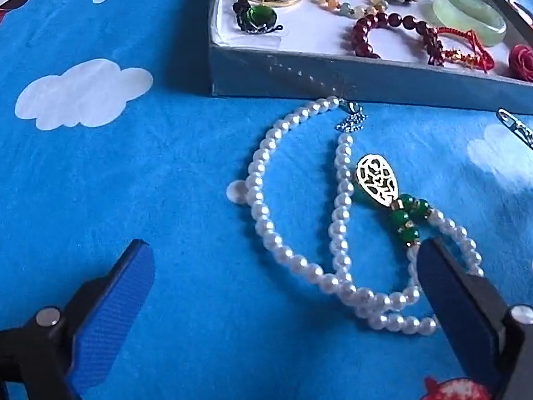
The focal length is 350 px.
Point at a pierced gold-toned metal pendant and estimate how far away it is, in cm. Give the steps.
Pixel: (377, 178)
Opposite edges: (359, 159), (398, 198)
Span in pixels = √((398 - 359)² + (198 - 159)²) = 55 px
Actual span ≈ 2.6 cm
Distance from the camera = focal length × actual span / span in pixels = 350 × 2.6 / 55 = 16.5 cm
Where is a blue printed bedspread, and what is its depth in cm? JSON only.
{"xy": [150, 345], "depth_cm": 10.8}
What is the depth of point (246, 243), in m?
0.140
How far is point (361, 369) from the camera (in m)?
0.112
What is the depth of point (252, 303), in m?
0.125
